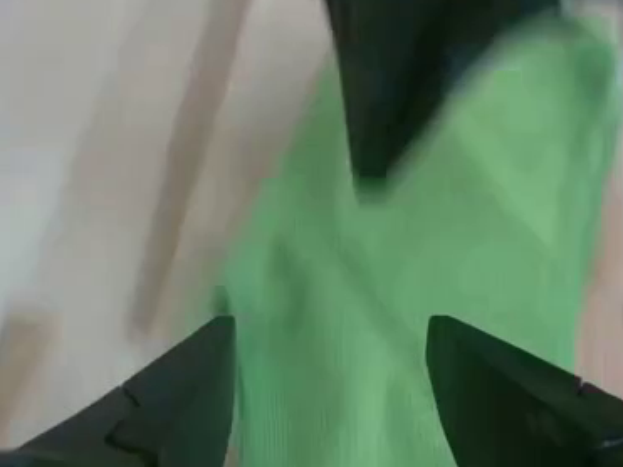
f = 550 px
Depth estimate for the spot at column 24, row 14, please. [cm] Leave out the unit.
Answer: 19.5
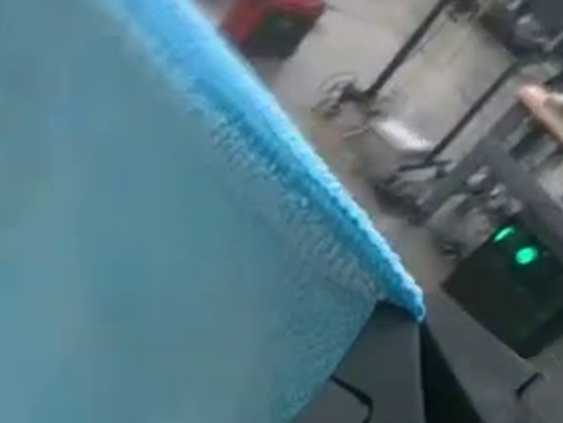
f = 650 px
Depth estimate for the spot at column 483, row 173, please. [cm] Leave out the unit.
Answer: 331.5
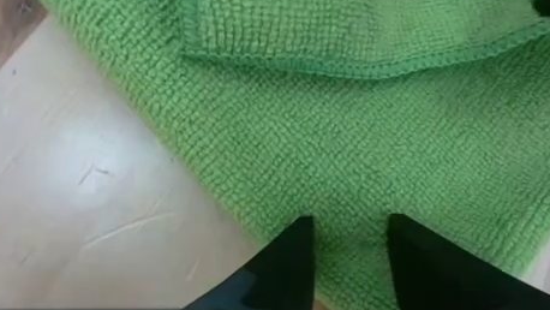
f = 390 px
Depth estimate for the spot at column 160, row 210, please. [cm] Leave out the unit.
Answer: 11.1
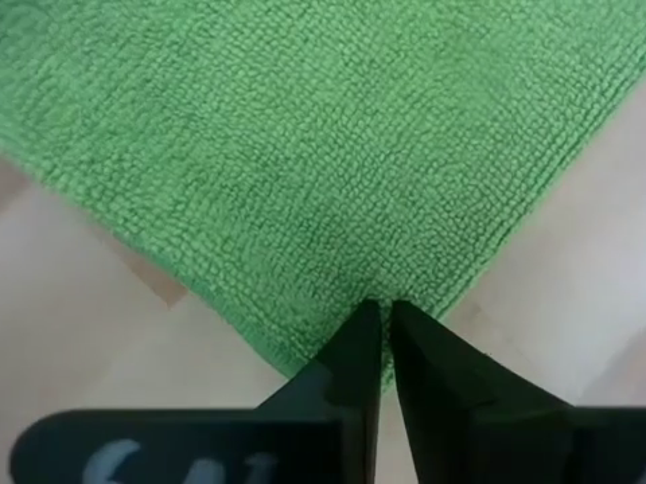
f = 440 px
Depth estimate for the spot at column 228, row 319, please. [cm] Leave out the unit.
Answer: 10.4
